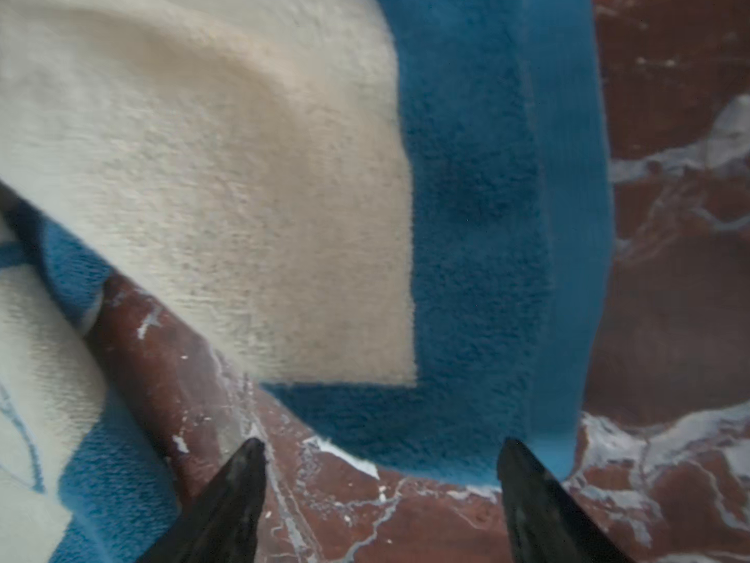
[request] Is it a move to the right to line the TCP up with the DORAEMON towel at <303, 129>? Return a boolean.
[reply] False
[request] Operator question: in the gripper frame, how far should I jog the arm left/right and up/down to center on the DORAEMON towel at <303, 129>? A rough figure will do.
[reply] 2 cm to the left; 7 cm up
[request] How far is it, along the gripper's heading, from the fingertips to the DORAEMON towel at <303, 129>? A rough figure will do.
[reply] About 4 cm
